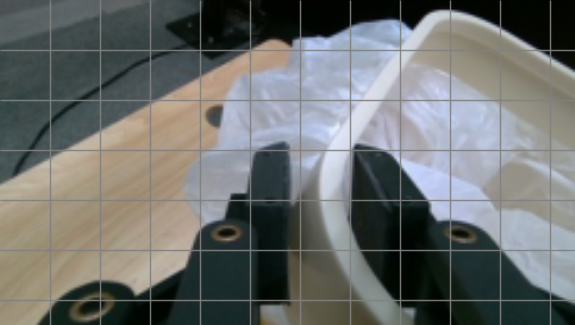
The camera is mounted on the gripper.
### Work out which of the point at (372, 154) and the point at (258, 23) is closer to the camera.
the point at (372, 154)

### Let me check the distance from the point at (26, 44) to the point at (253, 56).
roughly 126 centimeters

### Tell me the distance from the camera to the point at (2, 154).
roughly 113 centimeters

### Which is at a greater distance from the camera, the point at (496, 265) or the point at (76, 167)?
the point at (76, 167)

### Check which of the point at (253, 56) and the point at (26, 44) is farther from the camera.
the point at (26, 44)

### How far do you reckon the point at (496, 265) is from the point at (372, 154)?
roughly 4 centimeters

